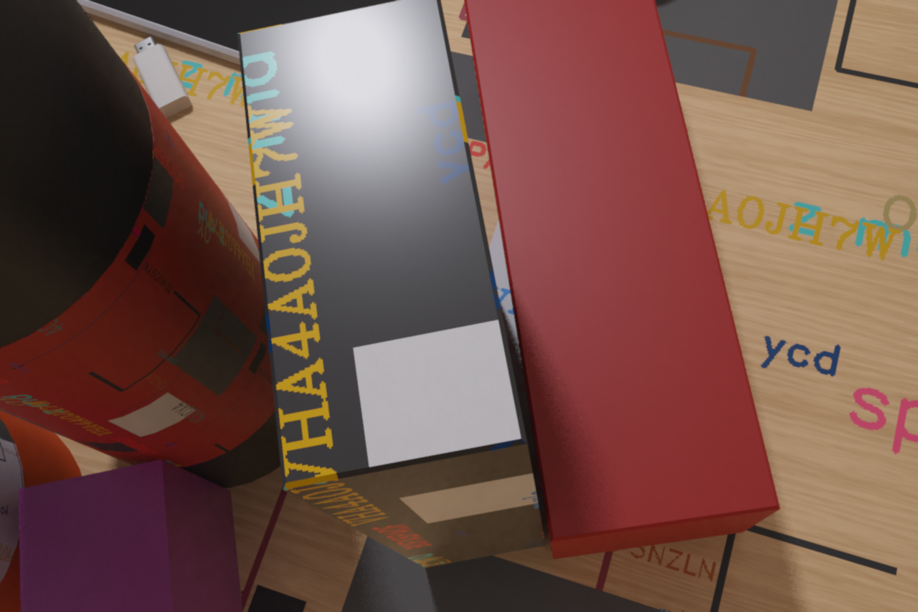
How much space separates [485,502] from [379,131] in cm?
7.9

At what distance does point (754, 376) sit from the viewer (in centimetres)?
30.7

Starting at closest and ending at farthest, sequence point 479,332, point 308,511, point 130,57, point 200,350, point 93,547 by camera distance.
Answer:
point 479,332 < point 200,350 < point 93,547 < point 308,511 < point 130,57

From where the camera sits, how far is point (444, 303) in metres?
0.153

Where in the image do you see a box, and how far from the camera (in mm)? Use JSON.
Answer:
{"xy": [383, 287], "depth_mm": 156}

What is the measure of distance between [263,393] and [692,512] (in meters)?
0.120

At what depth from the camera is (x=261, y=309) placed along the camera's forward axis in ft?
0.811

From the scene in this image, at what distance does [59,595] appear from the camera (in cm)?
24.9

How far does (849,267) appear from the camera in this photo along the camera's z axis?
0.316 metres

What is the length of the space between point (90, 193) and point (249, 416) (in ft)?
0.379

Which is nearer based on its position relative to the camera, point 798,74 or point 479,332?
point 479,332

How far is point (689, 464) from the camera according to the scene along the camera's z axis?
245 mm

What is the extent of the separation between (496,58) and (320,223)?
15.1 cm

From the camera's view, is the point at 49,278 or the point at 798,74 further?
the point at 798,74

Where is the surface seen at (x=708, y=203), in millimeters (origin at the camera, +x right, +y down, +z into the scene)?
(87, -36, 329)

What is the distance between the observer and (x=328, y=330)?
15.4 cm

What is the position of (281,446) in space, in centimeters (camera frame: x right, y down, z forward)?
(-2.8, 2.2, 14.8)

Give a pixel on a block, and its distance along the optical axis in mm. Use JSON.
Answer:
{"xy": [614, 280], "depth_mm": 264}

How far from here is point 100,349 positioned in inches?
7.49
